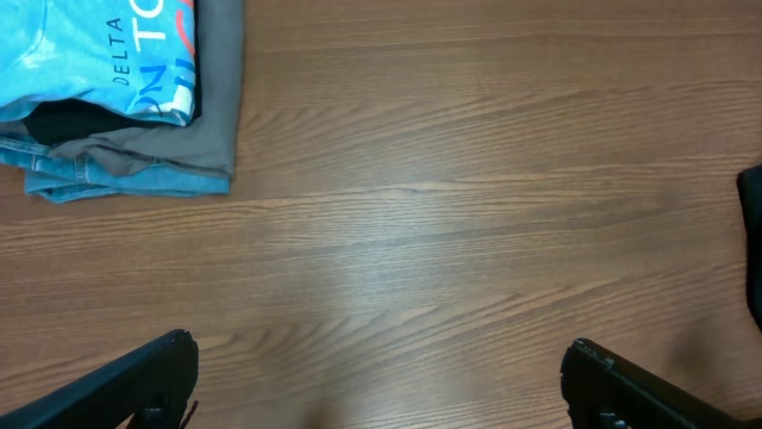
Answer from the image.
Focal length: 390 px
Q1. How far apart are the fingertips and the gray garment near [194, 148]?
A: 60.0 cm
B: 84.5 cm
C: 42.6 cm
A1. C

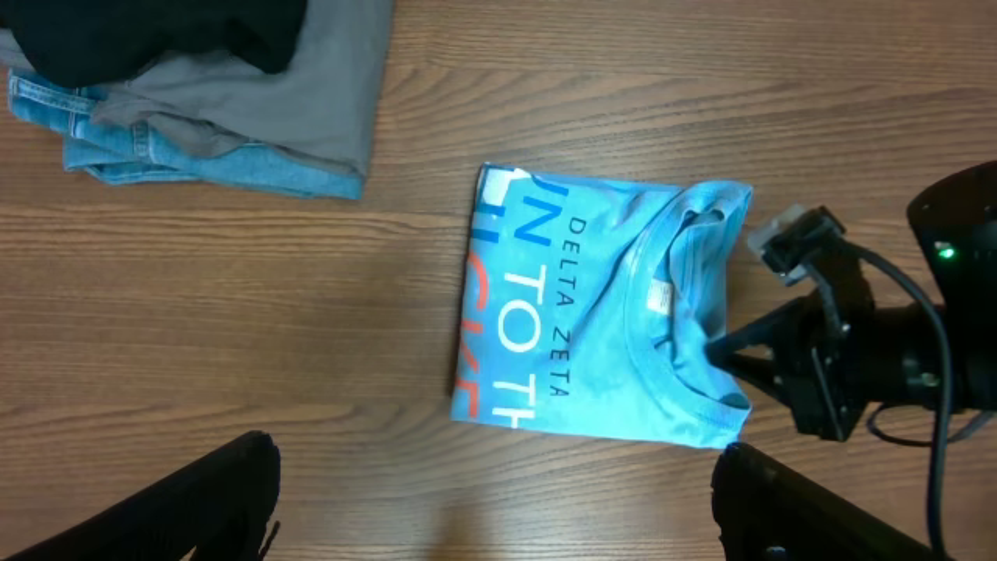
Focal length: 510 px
Q2. How far apart are the fingertips and the black garment near [91, 41]?
A: 17.2 cm
B: 25.1 cm
C: 53.5 cm
D: 36.7 cm
A2. D

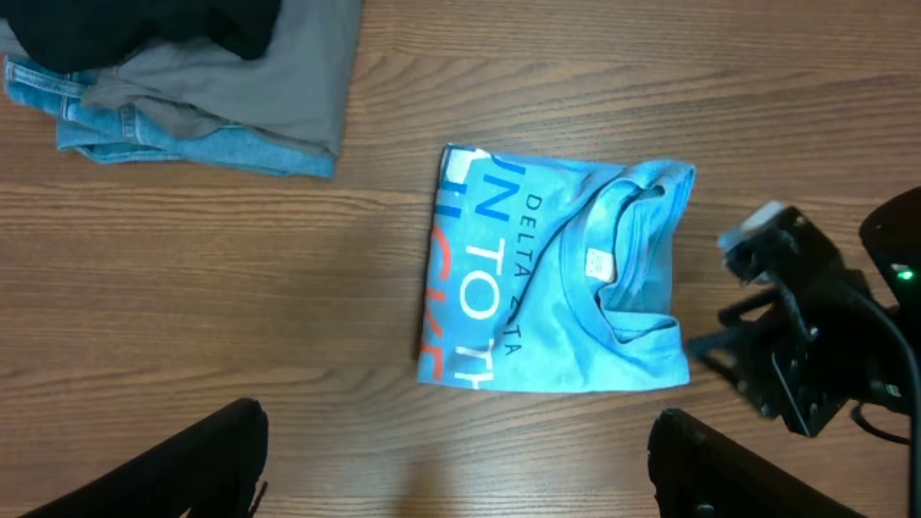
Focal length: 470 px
Q3. How far apart are the fingertips and the gray garment near [199, 91]?
A: 35.1 cm
B: 25.0 cm
A3. A

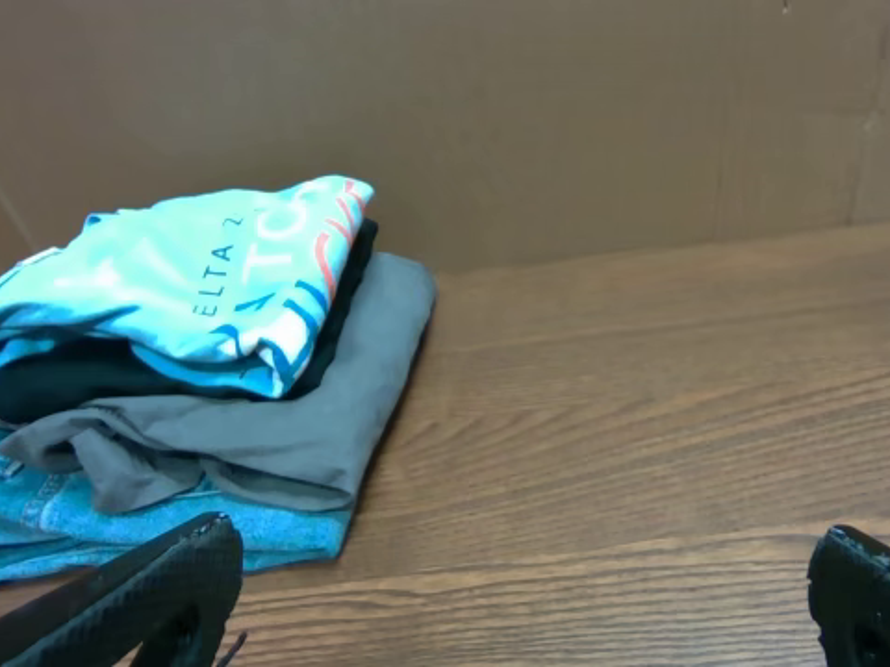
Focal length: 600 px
Q4. How far apart are the fingertips and the gray garment near [279, 451]?
A: 25.2 cm
B: 103.4 cm
C: 51.1 cm
D: 12.5 cm
A4. A

